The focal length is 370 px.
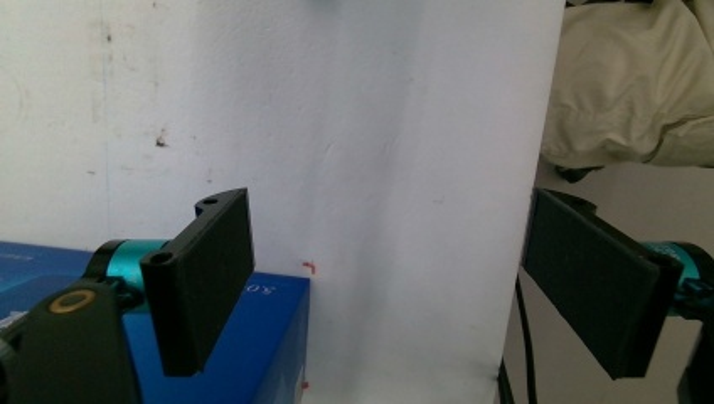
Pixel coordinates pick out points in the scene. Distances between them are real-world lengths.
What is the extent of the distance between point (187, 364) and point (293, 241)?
181mm

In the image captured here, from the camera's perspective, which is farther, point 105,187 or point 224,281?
point 105,187

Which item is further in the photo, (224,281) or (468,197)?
(468,197)

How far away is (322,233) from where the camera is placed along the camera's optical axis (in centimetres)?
25.3

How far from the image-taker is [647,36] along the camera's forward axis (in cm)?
32.1

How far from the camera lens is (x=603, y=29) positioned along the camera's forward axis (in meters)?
0.33

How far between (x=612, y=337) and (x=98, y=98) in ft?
1.00

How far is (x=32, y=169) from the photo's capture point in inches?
10.25

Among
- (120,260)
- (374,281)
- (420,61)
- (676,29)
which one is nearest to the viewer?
(120,260)

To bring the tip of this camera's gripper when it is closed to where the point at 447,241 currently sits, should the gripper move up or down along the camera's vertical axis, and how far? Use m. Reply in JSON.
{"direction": "down", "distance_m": 0.021}

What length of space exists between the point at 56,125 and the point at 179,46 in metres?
0.11

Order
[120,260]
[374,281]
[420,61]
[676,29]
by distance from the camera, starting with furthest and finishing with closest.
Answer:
1. [676,29]
2. [374,281]
3. [420,61]
4. [120,260]

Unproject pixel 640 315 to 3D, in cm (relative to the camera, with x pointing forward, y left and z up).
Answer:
(6.7, -5.3, -2.1)

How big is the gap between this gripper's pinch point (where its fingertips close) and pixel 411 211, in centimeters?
13.6

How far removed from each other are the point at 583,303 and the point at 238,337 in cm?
15.4

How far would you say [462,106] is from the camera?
233mm

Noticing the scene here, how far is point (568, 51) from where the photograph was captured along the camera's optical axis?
338 millimetres

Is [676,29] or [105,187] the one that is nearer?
[105,187]

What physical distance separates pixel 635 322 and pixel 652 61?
0.35 metres

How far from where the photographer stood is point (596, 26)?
0.34m

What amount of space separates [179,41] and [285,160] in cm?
10.5

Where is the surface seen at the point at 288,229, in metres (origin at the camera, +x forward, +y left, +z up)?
(0.254, 0.046, -0.020)

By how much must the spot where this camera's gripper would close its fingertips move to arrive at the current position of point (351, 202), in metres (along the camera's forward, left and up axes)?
(0.136, 0.014, 0.006)

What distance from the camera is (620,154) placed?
0.36m

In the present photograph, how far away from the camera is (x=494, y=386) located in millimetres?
258

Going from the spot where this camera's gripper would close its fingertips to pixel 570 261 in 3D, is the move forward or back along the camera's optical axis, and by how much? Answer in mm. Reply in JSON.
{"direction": "back", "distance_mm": 26}

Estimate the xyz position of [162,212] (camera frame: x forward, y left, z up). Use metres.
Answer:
(0.260, 0.138, -0.008)
